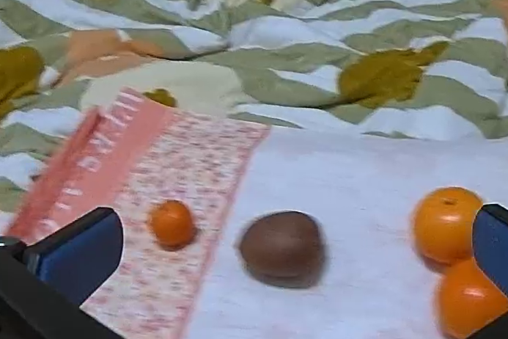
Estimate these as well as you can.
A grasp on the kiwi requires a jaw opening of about 6.4 cm.
